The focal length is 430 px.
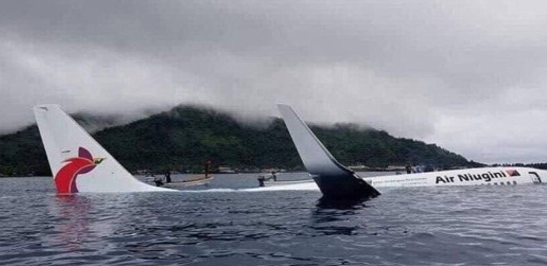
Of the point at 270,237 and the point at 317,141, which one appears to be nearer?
the point at 270,237

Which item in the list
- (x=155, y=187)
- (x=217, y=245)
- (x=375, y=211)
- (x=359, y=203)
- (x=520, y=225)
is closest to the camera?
(x=217, y=245)

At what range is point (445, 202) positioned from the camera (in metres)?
26.1

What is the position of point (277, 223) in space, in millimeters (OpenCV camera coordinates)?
(181, 3727, 17831)

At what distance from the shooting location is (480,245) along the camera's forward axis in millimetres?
12201

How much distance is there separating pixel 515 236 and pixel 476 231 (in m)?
1.37

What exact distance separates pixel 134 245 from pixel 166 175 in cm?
6314

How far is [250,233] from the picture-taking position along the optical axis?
15.2 meters

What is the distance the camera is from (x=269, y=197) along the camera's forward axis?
34928 mm

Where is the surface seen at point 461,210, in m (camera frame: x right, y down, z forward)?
(9.64, 3.97, 21.88)

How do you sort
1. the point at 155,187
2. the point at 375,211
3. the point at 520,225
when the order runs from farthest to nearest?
the point at 155,187, the point at 375,211, the point at 520,225

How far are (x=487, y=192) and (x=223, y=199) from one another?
22014mm

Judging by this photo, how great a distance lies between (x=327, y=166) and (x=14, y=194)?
41.0 m

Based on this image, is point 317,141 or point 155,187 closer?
point 317,141

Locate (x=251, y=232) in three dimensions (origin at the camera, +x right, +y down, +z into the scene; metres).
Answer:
(-0.78, 3.53, 15.39)

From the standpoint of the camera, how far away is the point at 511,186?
1785 inches

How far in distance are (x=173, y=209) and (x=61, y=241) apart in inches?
446

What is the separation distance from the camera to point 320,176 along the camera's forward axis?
25.3 m

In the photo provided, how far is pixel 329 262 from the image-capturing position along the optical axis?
10343 mm

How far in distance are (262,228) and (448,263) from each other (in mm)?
7763

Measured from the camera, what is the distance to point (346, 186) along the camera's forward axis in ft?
90.4

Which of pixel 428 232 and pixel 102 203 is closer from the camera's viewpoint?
pixel 428 232

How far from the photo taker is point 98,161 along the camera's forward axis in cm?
3469
